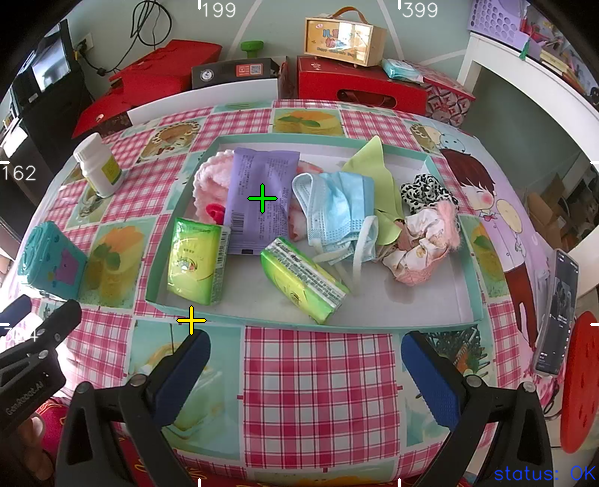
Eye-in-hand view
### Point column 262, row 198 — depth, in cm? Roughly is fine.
About 19 centimeters from the camera.

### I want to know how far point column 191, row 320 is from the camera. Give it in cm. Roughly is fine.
About 18 centimeters.

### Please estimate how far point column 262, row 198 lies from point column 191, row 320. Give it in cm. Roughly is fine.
Straight line: 12 centimeters.

